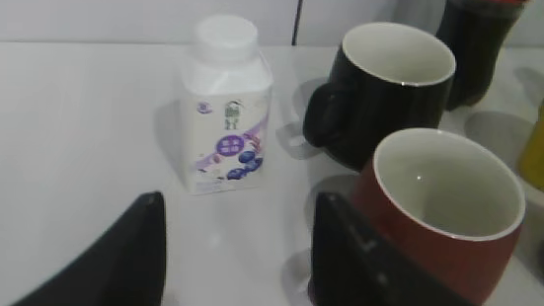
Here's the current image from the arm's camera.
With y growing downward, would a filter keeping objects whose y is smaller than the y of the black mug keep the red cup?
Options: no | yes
no
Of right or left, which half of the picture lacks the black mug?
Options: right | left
left
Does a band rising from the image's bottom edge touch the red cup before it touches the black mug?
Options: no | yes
yes
